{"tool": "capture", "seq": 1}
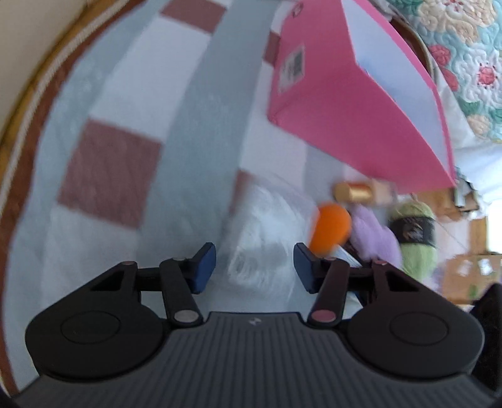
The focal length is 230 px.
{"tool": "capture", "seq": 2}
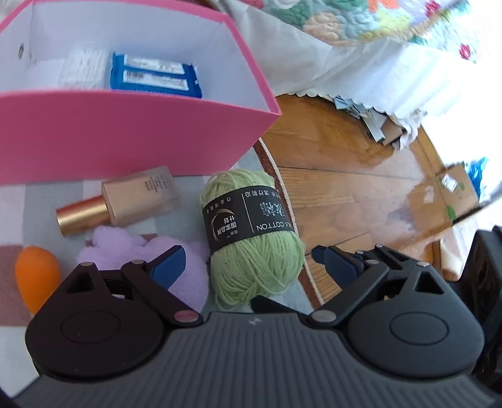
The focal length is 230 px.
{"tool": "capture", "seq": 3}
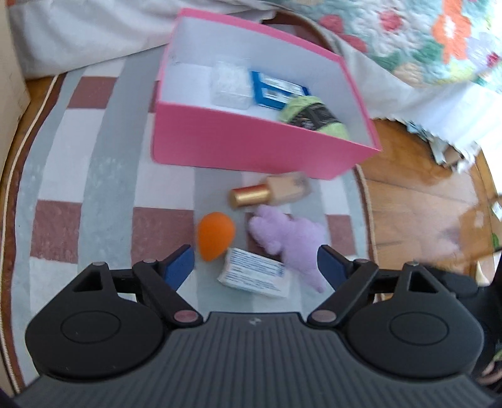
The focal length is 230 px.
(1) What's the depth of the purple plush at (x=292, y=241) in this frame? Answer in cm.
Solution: 26.3cm.
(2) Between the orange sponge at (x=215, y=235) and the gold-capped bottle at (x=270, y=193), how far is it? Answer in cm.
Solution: 9.1cm.
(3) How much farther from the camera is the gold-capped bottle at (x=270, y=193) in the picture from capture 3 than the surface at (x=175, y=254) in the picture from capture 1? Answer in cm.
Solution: 13.4cm.
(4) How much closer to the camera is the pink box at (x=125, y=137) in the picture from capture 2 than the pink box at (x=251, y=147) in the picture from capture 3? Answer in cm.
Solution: 10.6cm.
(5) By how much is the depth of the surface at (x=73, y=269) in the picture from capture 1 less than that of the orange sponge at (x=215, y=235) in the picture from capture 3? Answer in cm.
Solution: 12.1cm.
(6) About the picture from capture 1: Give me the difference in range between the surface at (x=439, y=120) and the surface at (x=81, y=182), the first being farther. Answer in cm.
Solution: 16.9cm.
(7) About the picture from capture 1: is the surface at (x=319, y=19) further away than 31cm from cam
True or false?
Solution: False.
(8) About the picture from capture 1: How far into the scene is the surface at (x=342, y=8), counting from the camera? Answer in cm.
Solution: 15.0cm.
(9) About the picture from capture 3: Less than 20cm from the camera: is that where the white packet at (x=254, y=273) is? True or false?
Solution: False.
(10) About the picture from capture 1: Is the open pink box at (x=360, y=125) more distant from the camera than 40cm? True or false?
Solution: False.
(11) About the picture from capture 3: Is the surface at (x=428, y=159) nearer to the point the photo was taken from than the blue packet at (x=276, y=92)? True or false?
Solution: False.
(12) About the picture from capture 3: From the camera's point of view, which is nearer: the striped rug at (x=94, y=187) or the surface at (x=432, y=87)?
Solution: The striped rug at (x=94, y=187).
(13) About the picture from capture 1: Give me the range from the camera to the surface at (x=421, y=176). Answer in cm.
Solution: 25.4cm.
